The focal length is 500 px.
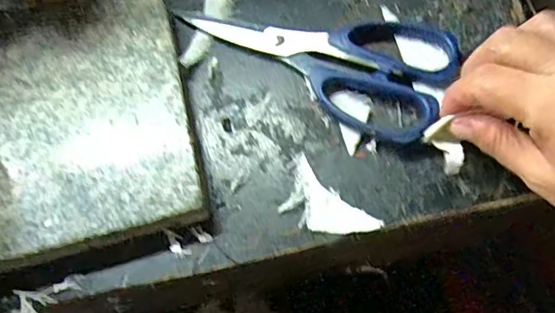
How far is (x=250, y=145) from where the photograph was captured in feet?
0.977

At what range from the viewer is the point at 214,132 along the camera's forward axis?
11.97 inches

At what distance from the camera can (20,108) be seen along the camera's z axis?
307 mm

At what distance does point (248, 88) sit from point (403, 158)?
4.16 inches

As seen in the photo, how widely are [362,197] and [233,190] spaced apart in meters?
0.073

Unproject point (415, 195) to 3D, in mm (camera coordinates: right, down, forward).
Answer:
(75, 21, 270)

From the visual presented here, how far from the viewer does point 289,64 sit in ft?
1.031

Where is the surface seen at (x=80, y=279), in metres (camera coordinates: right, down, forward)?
(-0.109, 0.068, 0.274)

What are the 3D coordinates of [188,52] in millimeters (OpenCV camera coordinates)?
(-60, -70, 332)

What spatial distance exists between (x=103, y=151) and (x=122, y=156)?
12 millimetres

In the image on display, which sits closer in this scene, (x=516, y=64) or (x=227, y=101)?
(x=516, y=64)

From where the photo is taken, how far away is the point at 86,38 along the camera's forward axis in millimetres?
325

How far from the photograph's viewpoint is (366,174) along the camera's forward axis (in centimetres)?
28.0

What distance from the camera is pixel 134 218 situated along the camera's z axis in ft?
0.875

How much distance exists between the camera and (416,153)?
28.2cm

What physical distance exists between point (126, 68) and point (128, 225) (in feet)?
0.339

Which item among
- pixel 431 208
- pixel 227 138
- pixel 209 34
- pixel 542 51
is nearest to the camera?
pixel 542 51

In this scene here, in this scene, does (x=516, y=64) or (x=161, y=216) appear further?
(x=161, y=216)

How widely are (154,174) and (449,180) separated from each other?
0.532 ft

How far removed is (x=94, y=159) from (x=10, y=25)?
131 millimetres

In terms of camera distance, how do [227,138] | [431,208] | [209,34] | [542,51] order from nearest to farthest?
1. [542,51]
2. [431,208]
3. [227,138]
4. [209,34]

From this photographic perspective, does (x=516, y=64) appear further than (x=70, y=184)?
No

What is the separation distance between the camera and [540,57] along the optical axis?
0.771 ft
